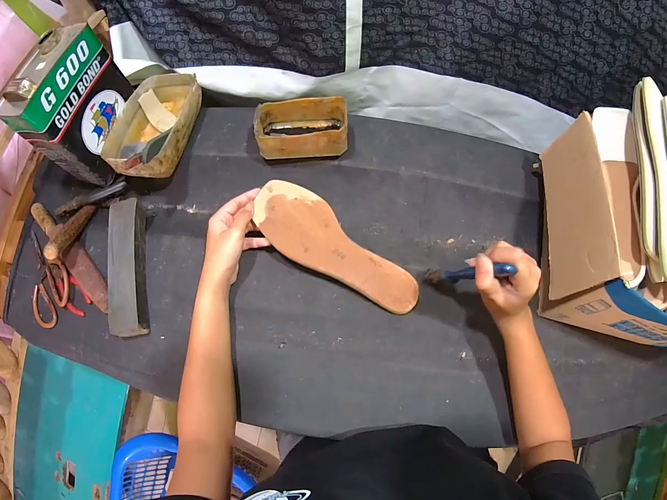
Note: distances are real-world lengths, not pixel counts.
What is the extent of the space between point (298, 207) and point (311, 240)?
0.152 feet

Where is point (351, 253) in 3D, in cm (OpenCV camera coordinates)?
(2.2, 0.4, 40.6)

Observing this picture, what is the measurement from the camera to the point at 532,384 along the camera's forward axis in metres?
0.309

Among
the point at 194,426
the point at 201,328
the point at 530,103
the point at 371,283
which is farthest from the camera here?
the point at 530,103

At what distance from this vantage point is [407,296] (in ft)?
1.336

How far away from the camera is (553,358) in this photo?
38.9cm

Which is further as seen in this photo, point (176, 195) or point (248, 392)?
point (176, 195)

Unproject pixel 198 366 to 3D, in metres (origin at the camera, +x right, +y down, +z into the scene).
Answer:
(-0.151, 0.130, 0.341)

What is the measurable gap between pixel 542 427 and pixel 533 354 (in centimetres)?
9.0

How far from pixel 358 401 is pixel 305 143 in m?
0.334

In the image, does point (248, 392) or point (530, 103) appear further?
point (530, 103)

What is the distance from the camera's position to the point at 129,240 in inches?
16.15

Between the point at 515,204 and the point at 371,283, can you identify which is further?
the point at 515,204

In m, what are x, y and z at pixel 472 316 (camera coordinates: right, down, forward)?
(0.184, 0.086, 0.414)

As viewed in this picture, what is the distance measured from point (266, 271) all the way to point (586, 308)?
1.354 ft

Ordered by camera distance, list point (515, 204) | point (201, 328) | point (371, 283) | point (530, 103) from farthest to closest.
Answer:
point (530, 103) > point (515, 204) > point (371, 283) > point (201, 328)

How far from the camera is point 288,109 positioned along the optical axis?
46.4cm

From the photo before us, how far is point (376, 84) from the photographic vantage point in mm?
664

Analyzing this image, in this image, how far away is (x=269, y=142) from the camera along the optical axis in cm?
43.4

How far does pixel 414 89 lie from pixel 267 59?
31.9 centimetres

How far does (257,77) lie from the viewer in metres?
0.627

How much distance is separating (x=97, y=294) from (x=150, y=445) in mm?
410

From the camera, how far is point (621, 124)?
312 millimetres
